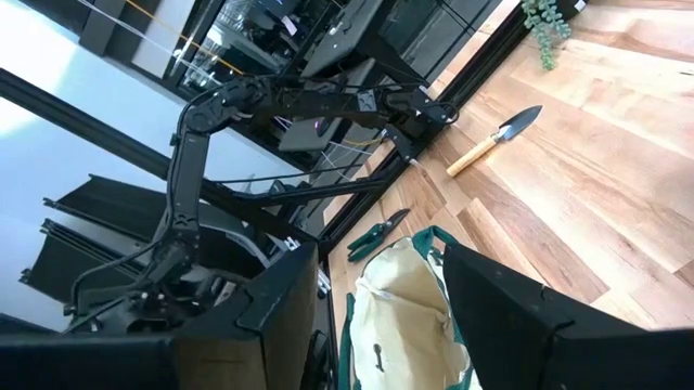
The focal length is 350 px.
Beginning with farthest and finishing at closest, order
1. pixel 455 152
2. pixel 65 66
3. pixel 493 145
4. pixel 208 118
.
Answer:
1. pixel 65 66
2. pixel 455 152
3. pixel 493 145
4. pixel 208 118

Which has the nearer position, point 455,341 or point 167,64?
point 455,341

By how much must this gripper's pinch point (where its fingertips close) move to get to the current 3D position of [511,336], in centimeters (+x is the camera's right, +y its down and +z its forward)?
(2.1, 1.0, -3.9)

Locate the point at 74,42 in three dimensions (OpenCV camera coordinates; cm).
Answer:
(-261.0, -142.7, 324.2)

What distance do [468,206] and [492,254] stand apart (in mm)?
102

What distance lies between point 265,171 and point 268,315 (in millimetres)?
3861

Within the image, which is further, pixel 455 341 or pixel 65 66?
pixel 65 66

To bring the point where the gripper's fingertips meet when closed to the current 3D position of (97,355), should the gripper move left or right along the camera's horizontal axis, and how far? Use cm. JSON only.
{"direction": "left", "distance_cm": 3.6}

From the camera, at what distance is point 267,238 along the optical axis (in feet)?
7.556

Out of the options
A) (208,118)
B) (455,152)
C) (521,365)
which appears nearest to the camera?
(521,365)

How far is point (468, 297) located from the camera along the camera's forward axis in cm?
8.9

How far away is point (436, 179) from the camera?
2.125 feet

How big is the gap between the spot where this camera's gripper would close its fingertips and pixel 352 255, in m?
0.626

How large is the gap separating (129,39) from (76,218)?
5.995 ft

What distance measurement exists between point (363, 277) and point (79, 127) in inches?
23.39

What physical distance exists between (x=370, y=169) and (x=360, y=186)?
14.0 cm

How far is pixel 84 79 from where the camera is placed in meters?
3.296

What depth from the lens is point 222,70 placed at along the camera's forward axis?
353.4 cm

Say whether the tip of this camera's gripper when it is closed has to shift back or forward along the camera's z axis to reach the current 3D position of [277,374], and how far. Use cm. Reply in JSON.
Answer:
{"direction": "back", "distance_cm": 4.3}

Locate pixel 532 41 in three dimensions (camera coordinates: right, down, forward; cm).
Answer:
(31.4, -27.1, 61.2)

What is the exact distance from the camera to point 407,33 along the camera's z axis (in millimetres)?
3360

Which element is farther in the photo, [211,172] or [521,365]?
[211,172]

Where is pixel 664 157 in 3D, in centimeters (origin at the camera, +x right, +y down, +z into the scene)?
(31.2, -3.8, 35.0)

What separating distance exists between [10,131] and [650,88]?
3715mm

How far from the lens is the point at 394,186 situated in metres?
0.759

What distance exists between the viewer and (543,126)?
499 millimetres

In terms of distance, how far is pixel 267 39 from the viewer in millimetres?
3417
